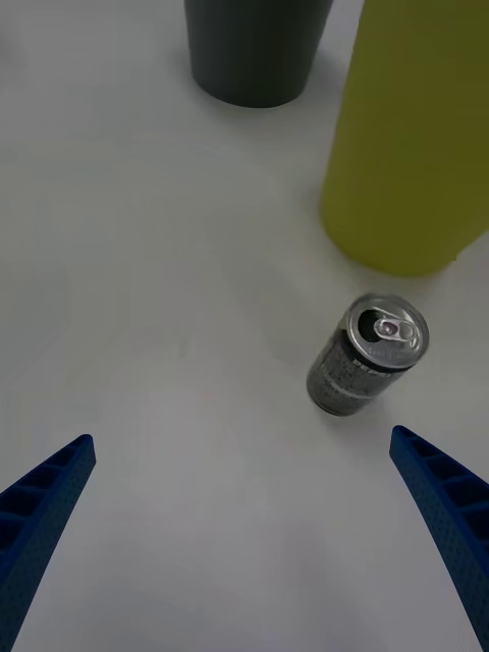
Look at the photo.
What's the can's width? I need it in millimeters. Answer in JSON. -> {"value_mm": 47}
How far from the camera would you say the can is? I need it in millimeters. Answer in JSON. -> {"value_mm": 238}
